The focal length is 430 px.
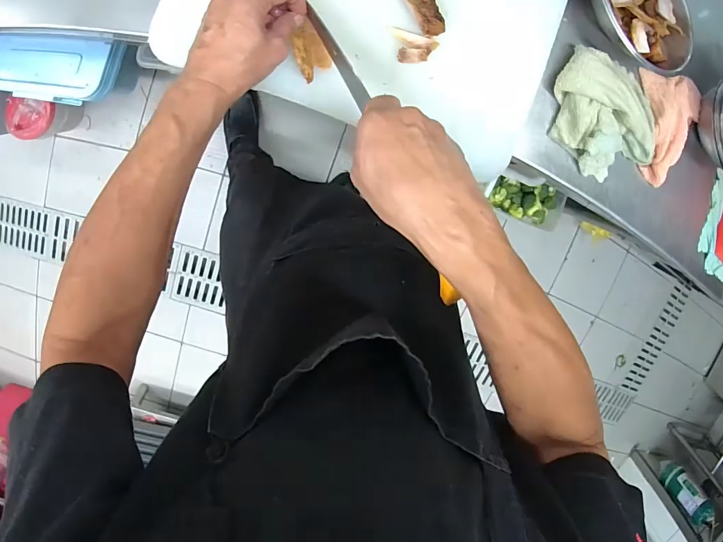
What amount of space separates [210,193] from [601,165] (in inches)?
43.28

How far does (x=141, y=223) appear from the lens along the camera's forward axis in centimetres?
27.8

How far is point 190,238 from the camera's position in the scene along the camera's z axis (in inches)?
50.60

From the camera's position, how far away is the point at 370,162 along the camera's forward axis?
0.956 feet

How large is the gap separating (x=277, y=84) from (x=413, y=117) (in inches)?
6.22

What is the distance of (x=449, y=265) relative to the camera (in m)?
0.28

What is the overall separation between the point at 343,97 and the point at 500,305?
25.6cm

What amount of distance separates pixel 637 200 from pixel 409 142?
426 mm

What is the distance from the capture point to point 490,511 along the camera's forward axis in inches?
8.55

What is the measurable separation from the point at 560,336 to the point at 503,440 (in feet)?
0.33

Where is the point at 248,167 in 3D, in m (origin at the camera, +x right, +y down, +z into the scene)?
(-0.250, -0.242, 0.931)

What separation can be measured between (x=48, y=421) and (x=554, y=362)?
0.34 metres

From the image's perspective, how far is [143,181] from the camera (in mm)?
277

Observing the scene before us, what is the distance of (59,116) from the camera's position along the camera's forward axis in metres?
0.93

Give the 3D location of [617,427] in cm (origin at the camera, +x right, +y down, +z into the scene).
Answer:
(147.8, 80.8, 195.7)

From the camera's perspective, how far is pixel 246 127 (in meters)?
1.14

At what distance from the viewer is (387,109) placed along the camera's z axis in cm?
29.4

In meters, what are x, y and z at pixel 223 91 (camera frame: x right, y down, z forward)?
(-0.103, -0.144, 0.302)
